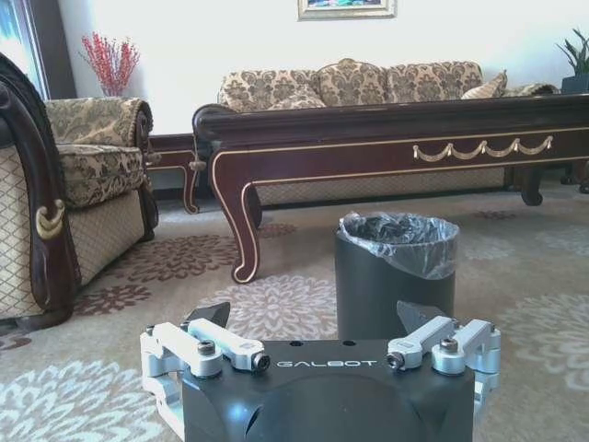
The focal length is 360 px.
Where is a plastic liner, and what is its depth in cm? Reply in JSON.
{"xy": [401, 246], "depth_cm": 55.7}
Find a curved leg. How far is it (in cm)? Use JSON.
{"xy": [532, 175], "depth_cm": 192.5}
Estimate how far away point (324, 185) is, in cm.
224.7
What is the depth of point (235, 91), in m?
2.659
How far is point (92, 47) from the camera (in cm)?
258.0
